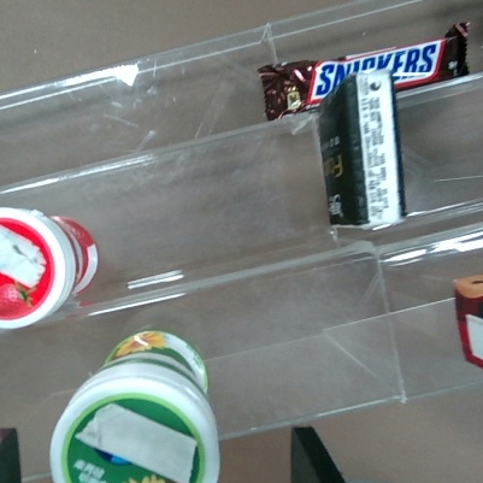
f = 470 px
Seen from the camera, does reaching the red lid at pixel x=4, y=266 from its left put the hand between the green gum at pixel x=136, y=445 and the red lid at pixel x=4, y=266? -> no
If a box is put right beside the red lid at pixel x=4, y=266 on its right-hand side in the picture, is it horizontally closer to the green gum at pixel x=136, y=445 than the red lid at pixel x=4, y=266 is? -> yes
